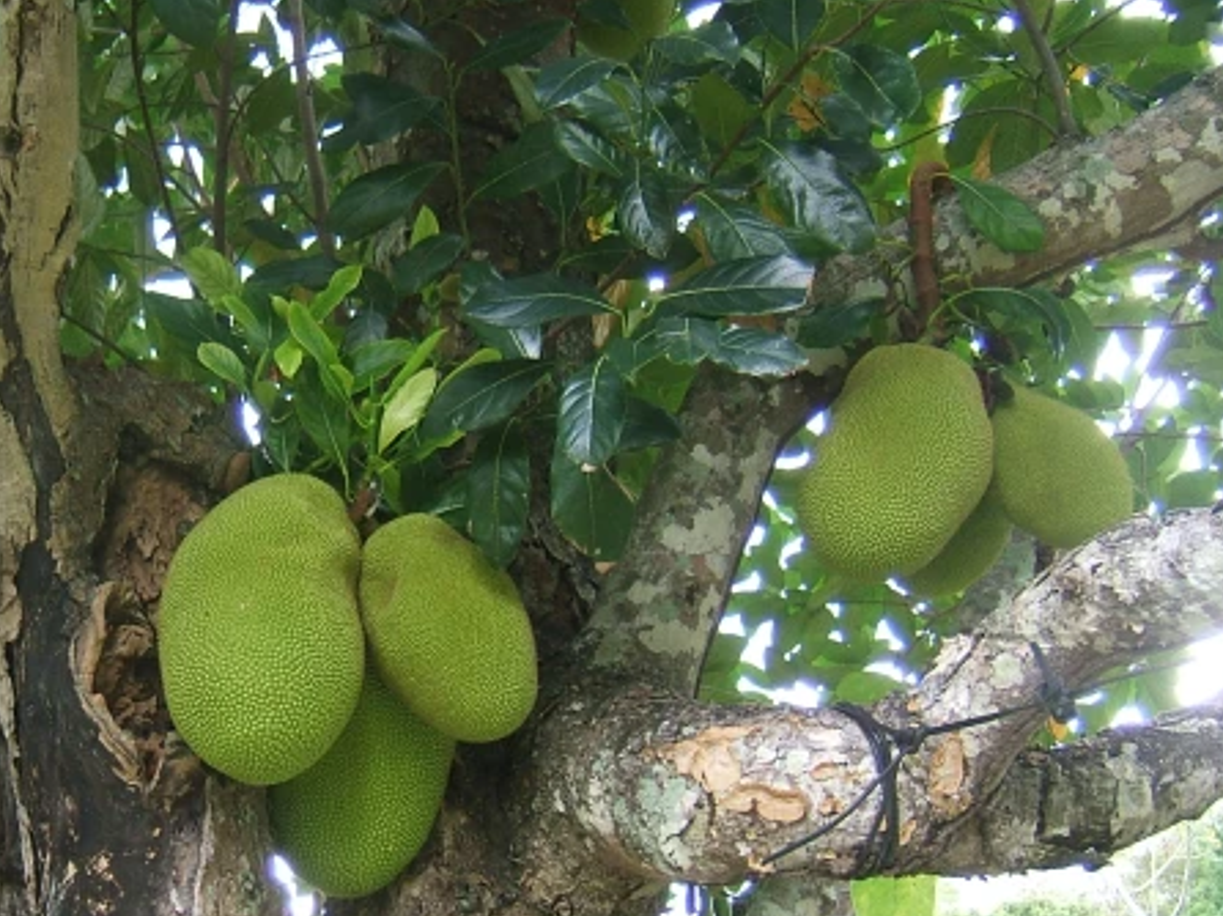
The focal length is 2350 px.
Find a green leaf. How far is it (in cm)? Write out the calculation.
Location: (741, 289)
Edge pixels: (656, 305), (813, 275)
Span in pixels = sqrt((813 - 656)^2 + (305 - 275)^2) = 160 px
Real span ≈ 17.1 cm
Distance from the camera = focal length * real span / span in pixels = 2350 * 17.1 / 160 = 251.2 cm
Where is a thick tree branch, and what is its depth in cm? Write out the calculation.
Location: (695, 525)
Edge pixels: (629, 673), (763, 379)
Span in pixels = sqrt((763 - 629)^2 + (673 - 379)^2) = 323 px
Real span ≈ 38.6 cm
Distance from the camera = focal length * real span / span in pixels = 2350 * 38.6 / 323 = 280.8 cm
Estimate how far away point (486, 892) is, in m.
2.71
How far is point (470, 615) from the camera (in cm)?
258.8
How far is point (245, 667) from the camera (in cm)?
241.9
